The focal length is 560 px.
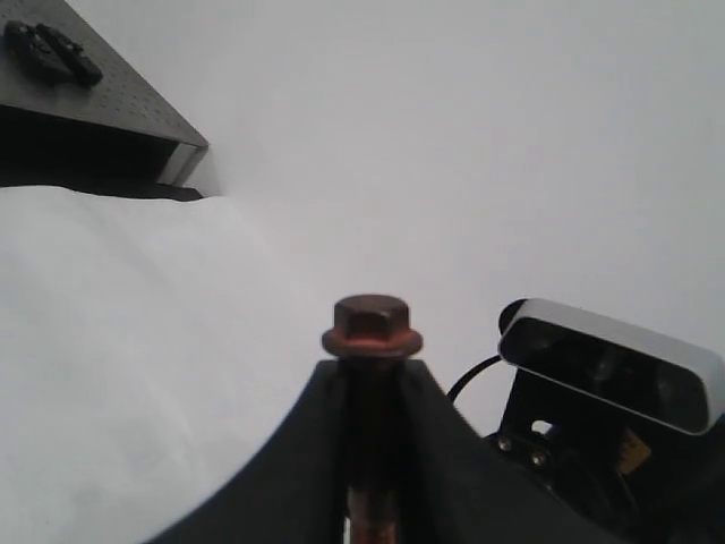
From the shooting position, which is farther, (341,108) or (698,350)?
(341,108)

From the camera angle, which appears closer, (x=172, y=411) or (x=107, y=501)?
(x=107, y=501)

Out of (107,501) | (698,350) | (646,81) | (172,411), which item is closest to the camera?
(698,350)

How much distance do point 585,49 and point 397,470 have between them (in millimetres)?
672

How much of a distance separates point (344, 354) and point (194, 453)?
0.37 meters

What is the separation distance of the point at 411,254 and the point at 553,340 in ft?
1.78

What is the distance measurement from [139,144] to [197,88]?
0.581ft

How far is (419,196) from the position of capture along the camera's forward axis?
744 mm

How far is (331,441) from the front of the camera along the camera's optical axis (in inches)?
3.30

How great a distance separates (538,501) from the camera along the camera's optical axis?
2.67 inches

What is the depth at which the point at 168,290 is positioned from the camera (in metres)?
0.57

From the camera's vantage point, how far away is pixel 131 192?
72.0 centimetres

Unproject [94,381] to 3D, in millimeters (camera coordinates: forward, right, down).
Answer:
(416, -198, 99)

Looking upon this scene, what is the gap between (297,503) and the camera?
0.07m

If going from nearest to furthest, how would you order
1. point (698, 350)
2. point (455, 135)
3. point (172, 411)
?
point (698, 350), point (172, 411), point (455, 135)

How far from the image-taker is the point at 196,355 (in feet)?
1.70

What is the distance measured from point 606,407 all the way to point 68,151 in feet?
2.07

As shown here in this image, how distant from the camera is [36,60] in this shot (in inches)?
24.44

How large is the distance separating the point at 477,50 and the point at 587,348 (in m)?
0.58

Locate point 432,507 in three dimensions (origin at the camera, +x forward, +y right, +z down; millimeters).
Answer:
(67, 8, 31)

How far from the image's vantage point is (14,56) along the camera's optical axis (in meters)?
0.64

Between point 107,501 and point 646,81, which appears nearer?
point 107,501

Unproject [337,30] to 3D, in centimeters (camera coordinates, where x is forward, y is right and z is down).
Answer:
(77.1, -3.6, -29.9)
